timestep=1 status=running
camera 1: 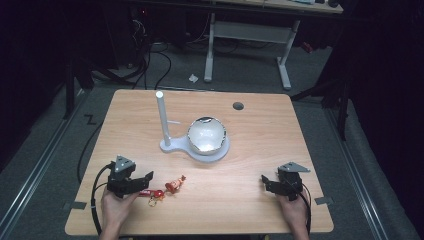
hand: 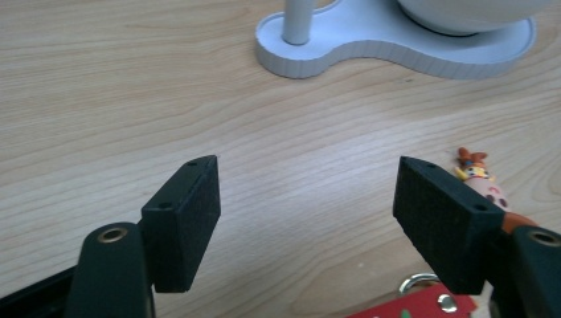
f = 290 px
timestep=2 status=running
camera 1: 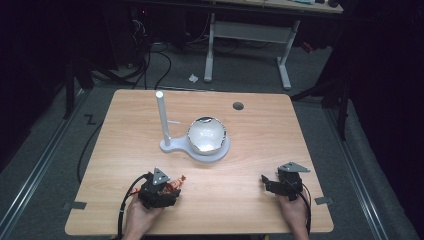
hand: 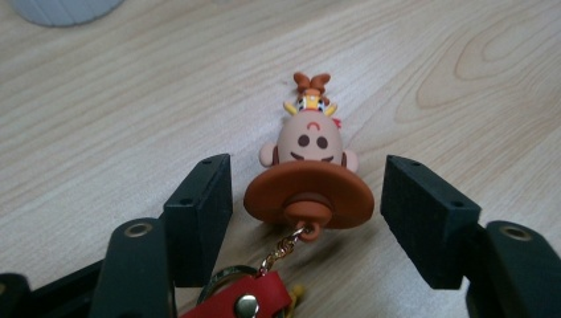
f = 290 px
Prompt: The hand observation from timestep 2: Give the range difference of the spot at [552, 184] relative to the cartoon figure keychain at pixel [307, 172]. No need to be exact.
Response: 4 centimetres

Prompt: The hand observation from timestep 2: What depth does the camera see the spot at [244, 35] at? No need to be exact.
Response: 15 centimetres

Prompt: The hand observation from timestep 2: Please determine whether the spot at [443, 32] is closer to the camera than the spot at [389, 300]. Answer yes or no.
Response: no

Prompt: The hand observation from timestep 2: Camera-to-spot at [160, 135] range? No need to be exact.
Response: 12 centimetres

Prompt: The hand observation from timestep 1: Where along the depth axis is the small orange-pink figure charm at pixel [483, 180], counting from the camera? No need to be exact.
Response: 16 centimetres

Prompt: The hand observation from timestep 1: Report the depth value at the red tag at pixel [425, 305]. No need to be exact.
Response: 12 centimetres

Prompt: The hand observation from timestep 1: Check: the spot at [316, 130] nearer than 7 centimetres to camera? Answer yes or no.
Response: no

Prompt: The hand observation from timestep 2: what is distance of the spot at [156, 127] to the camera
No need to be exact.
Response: 12 centimetres

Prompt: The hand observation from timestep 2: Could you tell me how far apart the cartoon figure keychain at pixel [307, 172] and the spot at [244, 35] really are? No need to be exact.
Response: 10 centimetres

